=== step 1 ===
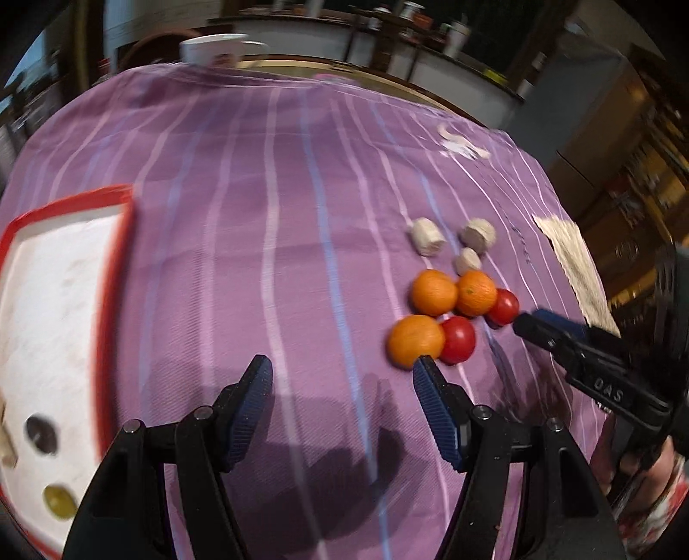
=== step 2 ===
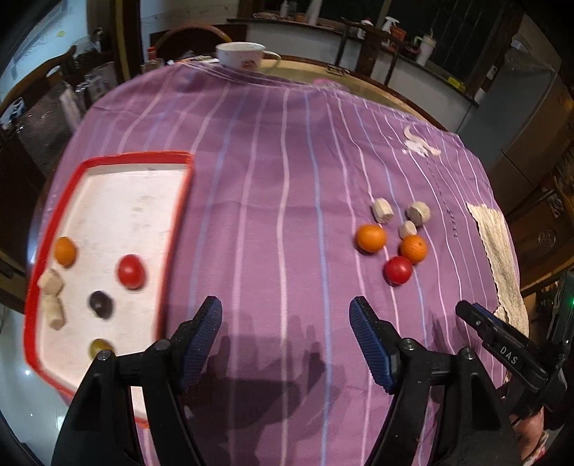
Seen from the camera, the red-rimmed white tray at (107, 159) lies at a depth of 0.223 meters.
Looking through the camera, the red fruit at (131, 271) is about 0.167 meters away.
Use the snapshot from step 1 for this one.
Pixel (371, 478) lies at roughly 0.127 meters from the camera.
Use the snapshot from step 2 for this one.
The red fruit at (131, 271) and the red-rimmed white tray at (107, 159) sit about 0.193 meters from each other.
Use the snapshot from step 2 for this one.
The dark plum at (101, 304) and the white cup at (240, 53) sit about 0.469 meters from each other.
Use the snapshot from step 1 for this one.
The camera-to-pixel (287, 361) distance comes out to 0.152 meters.
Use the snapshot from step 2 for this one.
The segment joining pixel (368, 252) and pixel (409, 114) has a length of 0.522 meters.
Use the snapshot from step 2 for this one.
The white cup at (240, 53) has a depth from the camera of 0.312 meters.
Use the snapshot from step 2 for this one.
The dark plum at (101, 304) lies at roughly 0.150 meters from the camera.
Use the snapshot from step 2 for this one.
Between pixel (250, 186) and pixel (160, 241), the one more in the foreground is pixel (160, 241).
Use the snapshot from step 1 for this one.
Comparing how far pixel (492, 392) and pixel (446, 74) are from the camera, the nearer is pixel (492, 392).
